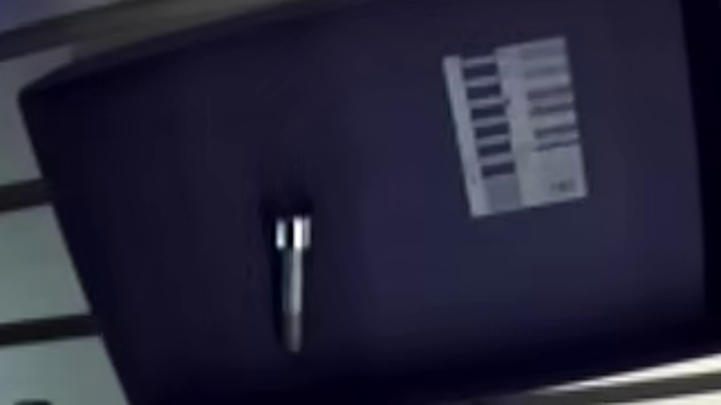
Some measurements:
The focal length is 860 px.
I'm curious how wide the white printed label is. roughly 3.6 cm
